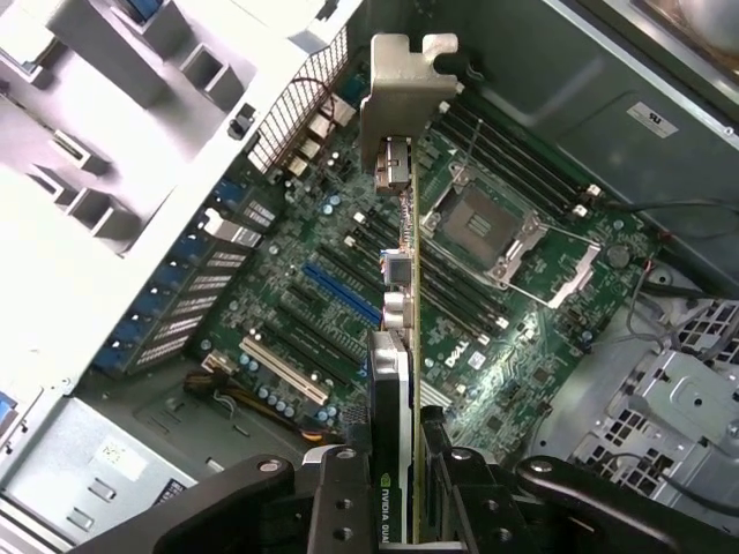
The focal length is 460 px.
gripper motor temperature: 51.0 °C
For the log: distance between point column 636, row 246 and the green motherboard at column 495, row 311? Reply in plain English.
Measured in 3D, the distance from point column 636, row 246 to the green motherboard at column 495, row 311 is 13.9 cm.
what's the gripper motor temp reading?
The gripper motor temperature reads 51.0 °C.
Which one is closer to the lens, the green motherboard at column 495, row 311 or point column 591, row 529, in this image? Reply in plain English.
Of point column 591, row 529 and the green motherboard at column 495, row 311, the one nearer the lens is point column 591, row 529.
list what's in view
An open computer case with a green motherboard, an empty-looking CPU socket, memory and expansion slots, cables, a card with a metal bracket, and black gripper fingers.
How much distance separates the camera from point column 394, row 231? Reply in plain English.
As far as I can tell, point column 394, row 231 is 38.9 cm from the camera.
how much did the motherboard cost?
Can't tell from the photo, since nothing in it shows what the motherboard cost.
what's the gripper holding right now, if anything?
It's holding an NVIDIA-branded expansion card, seen edge-on, with a metal bracket at the far end.
